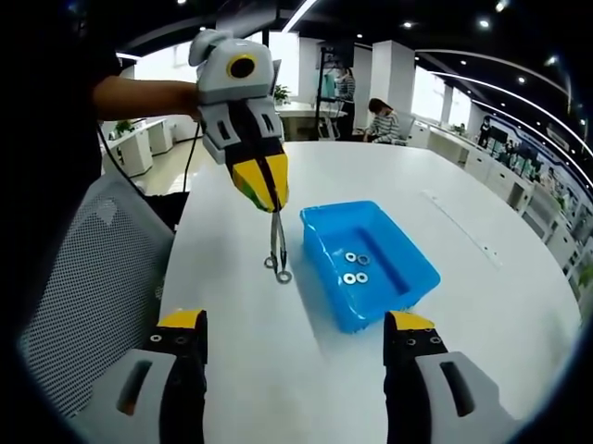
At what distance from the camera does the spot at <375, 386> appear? approx. 0.131 m
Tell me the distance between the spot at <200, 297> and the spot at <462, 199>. approx. 0.702 m
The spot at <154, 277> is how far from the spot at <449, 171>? approx. 1.041 m
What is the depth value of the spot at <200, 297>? approx. 0.206 m
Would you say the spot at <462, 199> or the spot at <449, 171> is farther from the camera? the spot at <449, 171>
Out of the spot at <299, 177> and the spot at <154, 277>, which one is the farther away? the spot at <299, 177>
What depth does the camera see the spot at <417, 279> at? approx. 0.204 m
